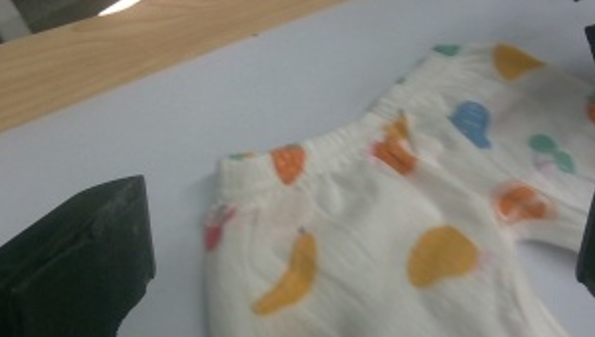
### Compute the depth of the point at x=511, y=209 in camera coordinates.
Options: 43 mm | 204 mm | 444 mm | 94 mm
204 mm

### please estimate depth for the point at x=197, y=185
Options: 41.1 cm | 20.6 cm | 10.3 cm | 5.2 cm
20.6 cm

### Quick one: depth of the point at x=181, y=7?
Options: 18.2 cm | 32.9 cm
32.9 cm

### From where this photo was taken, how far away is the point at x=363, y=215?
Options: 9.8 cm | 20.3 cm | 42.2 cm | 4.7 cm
20.3 cm

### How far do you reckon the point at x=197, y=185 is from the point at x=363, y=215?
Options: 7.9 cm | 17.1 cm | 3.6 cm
7.9 cm

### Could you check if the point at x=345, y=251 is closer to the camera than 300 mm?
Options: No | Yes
Yes

